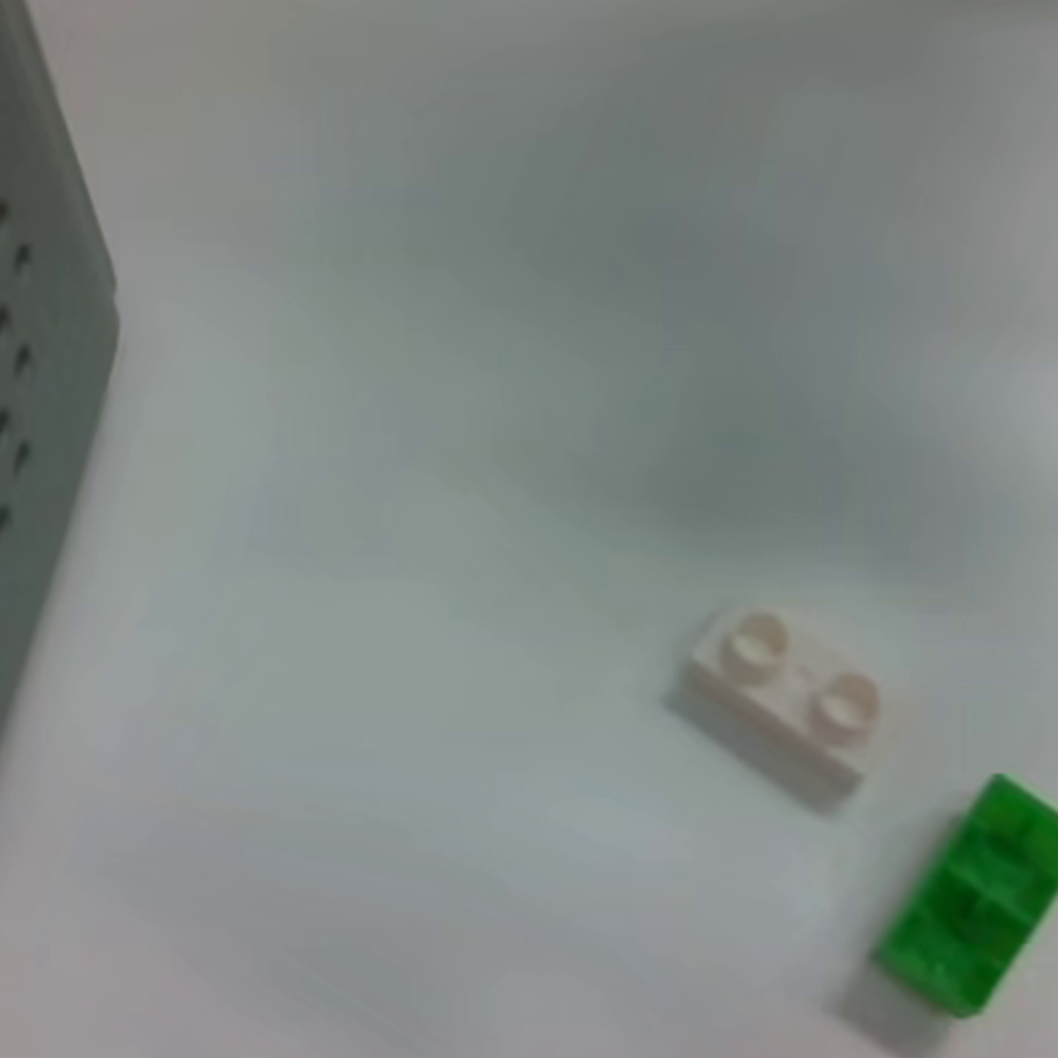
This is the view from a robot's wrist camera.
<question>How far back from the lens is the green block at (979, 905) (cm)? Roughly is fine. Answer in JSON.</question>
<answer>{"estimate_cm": 23}</answer>
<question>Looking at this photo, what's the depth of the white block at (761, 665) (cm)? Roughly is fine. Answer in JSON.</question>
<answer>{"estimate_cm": 24}</answer>
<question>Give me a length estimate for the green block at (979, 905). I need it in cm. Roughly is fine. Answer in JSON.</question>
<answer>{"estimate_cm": 3}</answer>
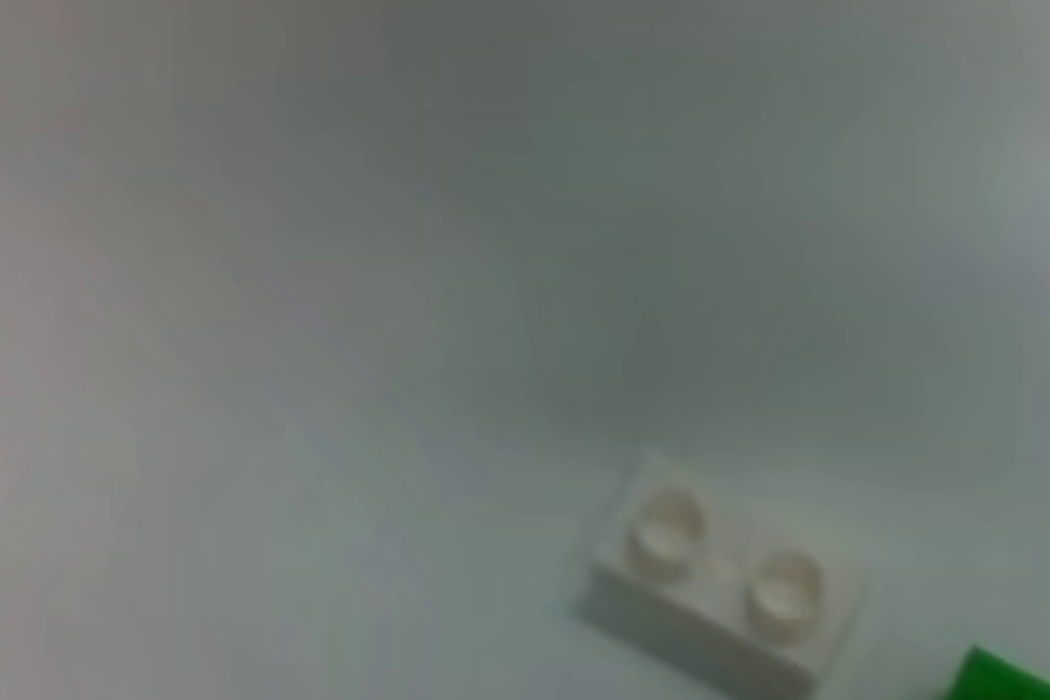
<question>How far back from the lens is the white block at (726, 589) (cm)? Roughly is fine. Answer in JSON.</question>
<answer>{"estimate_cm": 21}</answer>
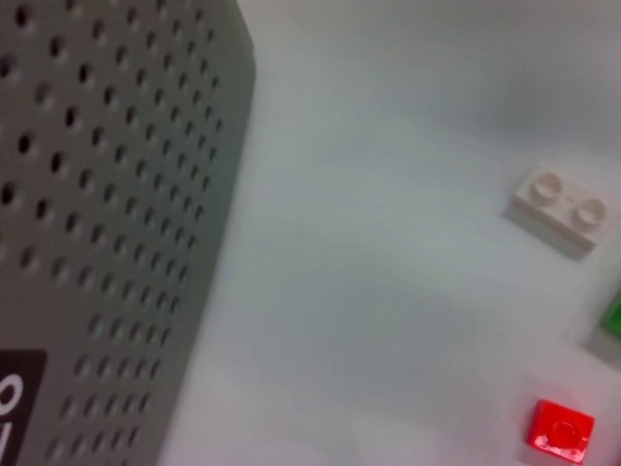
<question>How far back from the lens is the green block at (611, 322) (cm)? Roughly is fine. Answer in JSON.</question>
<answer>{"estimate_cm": 19}</answer>
